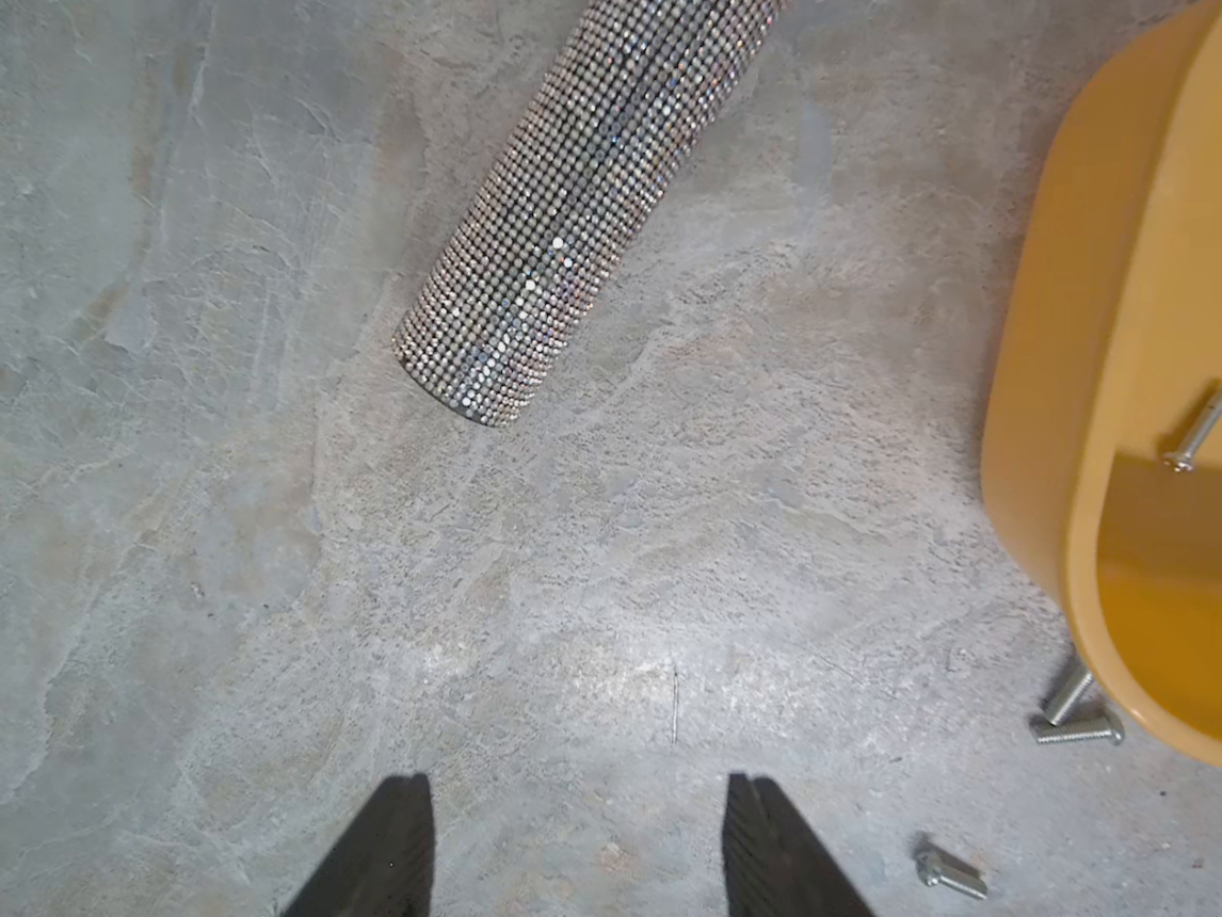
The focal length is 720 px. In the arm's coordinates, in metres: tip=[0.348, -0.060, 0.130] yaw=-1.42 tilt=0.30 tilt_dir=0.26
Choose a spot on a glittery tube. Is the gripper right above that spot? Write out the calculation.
Glittery tube: pixel (650, 92)
Spot straight below the gripper: (597, 500)
Gap right in the picture ≈ 0.012 m
Gap up in the picture ≈ 0.099 m
Picture right, in the arm's axes = (cos(yaw), sin(yaw)) = (cos(-1.42), sin(-1.42)) = (0.150, -0.989)
Picture up, in the arm's axes = (-sin(yaw), cos(yaw)) = (0.989, 0.150)
Move = gap right · picture right + gap up · picture up = 0.012 · (0.150, -0.989) + 0.099 · (0.989, 0.150) = (0.100, 0.003) m
New position = tip + move = (0.348, -0.060) + (0.100, 0.003) = (0.448, -0.057) m
Distance to move = √(0.100² + 0.003²) = 0.100 m
Lined up (within 0.02 m)? 0.100 ≥ 0.02, so no
